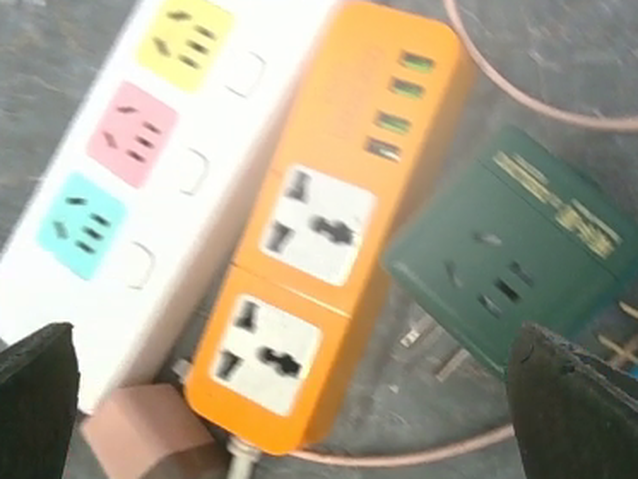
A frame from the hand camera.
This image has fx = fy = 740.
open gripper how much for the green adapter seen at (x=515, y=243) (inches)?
2.3 inches
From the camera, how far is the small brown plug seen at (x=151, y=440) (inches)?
10.4 inches
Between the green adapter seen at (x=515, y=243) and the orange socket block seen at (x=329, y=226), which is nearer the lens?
The green adapter
